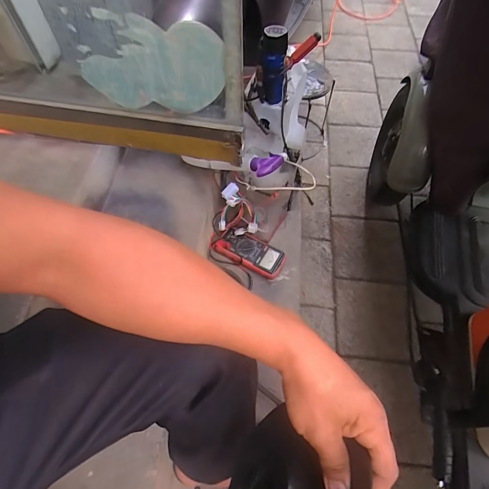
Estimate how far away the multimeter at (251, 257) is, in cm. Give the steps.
Edge pixels: (213, 236), (282, 268)
Real size ≈ 20.6 cm
Size in pixels = sqrt((282 - 213)^2 + (268 - 236)^2) = 76 px
Focal length ≈ 330 px
Distance from the camera = focal length * real size / size in pixels = 330 * 20.6 / 76 = 89.4 cm
